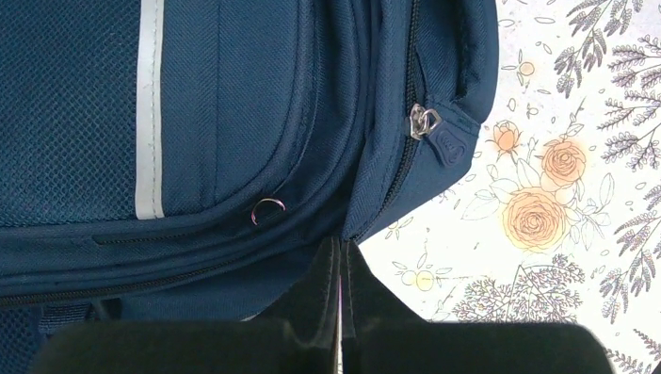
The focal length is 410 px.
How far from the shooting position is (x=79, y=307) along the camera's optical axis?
18.1 cm

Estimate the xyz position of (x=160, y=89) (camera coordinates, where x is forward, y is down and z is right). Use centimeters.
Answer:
(15.1, -3.6, -6.2)

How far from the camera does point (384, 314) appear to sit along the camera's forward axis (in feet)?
0.26

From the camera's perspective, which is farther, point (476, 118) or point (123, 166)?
point (476, 118)

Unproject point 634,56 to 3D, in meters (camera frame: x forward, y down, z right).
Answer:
(0.250, -0.084, 0.195)

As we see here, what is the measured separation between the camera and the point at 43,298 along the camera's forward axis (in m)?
0.18

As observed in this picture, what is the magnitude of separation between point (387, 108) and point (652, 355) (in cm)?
22.6

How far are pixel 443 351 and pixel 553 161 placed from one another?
0.26 metres

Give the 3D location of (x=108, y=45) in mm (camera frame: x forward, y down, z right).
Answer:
(151, -51, -80)

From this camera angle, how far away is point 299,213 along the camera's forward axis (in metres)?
0.16

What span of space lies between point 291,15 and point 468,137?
9.5cm

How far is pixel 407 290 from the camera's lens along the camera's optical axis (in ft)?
0.82

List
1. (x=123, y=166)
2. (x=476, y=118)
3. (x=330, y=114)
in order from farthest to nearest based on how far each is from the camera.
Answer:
(x=476, y=118)
(x=330, y=114)
(x=123, y=166)

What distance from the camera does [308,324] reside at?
7.4 centimetres

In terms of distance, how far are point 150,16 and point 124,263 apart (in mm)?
97

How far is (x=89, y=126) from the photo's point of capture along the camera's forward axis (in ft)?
0.49

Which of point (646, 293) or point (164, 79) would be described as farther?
point (646, 293)

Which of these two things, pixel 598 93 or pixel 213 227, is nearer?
pixel 213 227

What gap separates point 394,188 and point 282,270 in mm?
59

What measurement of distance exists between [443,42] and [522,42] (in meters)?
0.11

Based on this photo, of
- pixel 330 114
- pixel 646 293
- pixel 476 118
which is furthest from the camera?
pixel 646 293

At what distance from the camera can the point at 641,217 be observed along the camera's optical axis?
23.9cm

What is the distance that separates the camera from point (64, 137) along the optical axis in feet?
0.49
